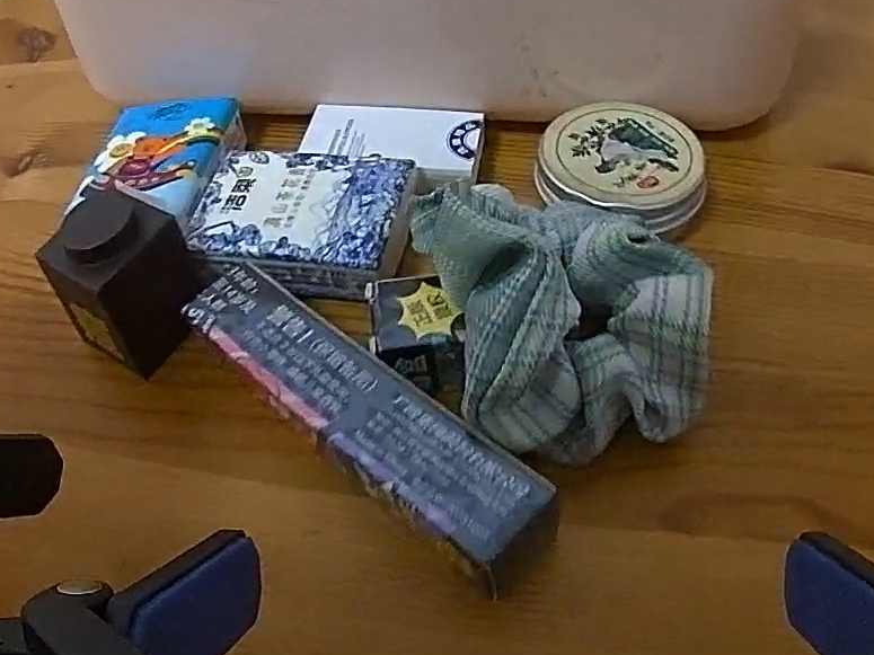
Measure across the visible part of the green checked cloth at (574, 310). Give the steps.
Real span ≈ 6.1 cm
Edges: (461, 341), (709, 274)
Span in pixels = √((709 − 461)² + (341 − 274)²) = 257 px
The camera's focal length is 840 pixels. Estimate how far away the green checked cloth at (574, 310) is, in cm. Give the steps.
Depth = focal length × real span ÷ span in pixels = 840 × 6.1 ÷ 257 = 19.9 cm
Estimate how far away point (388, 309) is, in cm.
21.6
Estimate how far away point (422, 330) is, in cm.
21.0
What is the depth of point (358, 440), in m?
0.191
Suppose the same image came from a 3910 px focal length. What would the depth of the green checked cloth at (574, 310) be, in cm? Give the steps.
Depth = focal length × real span ÷ span in pixels = 3910 × 6.1 ÷ 257 = 92.8 cm
